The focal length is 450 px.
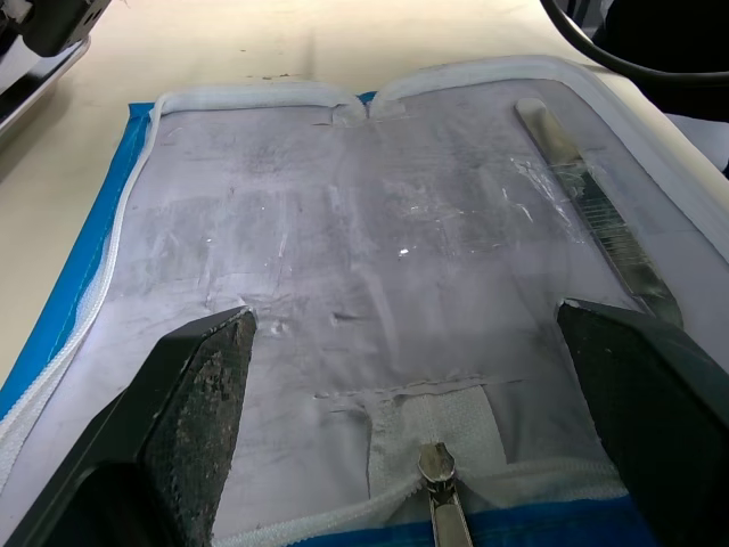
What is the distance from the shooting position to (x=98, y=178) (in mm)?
158

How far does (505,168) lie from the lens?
5.59 inches

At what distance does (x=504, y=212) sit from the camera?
12.9cm

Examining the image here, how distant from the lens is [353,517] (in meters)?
0.081

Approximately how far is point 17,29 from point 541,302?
7.21 inches

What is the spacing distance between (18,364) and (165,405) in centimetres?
7.3

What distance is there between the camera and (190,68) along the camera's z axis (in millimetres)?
214

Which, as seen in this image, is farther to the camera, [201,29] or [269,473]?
[201,29]

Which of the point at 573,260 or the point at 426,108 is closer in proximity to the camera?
the point at 573,260

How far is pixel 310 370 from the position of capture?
0.101 metres

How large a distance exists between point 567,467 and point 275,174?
0.384 feet

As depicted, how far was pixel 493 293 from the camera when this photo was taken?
11.1 cm

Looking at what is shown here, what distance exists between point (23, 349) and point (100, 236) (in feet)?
0.130

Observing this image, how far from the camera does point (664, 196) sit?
0.421ft

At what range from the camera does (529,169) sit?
14.1 centimetres

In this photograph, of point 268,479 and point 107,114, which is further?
point 107,114

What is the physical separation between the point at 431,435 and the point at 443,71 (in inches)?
5.73

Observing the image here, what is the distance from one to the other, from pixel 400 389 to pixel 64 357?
0.257 feet

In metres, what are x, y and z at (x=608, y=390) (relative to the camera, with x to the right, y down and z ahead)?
(0.043, 0.021, 0.079)

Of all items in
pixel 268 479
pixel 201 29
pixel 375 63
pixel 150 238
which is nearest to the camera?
pixel 268 479

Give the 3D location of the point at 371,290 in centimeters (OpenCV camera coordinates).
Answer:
(0.2, 0.4, 11.5)

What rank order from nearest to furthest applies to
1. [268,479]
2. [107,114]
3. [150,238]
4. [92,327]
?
[268,479] < [92,327] < [150,238] < [107,114]

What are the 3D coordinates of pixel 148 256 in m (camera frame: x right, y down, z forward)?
(-0.061, -0.005, 0.128)
